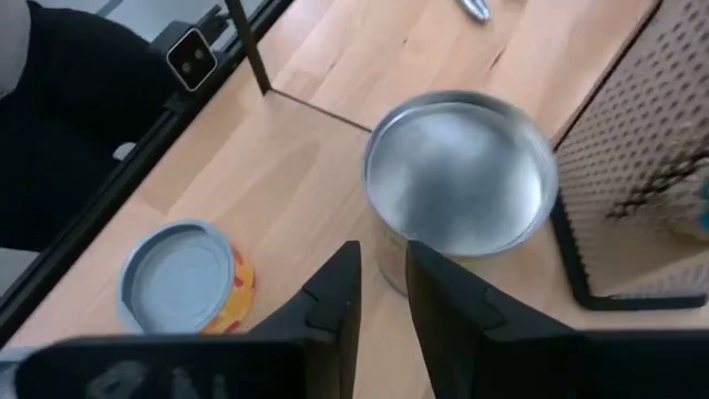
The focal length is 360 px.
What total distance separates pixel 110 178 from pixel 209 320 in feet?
0.695

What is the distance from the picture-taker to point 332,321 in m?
0.060

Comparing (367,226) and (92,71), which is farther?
(92,71)

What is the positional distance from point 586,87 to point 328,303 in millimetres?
337

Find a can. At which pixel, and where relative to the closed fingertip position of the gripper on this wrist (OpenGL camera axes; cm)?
(460,178), offset (2.7, 2.5, -1.7)

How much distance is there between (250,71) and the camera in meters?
0.359

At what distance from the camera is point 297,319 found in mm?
60

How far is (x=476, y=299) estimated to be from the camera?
6.9cm

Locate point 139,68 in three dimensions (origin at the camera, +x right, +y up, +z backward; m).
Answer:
(-0.357, 0.216, -0.590)

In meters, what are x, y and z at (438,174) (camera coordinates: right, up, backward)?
(0.030, 0.009, -0.128)

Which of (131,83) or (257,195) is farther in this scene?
(131,83)

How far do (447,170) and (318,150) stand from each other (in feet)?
0.460

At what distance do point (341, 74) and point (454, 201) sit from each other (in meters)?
0.253

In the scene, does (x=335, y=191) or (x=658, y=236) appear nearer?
(x=658, y=236)

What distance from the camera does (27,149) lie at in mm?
532

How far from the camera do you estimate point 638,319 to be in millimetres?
226

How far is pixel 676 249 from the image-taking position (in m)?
0.164

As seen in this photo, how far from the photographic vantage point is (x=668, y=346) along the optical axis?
0.035m
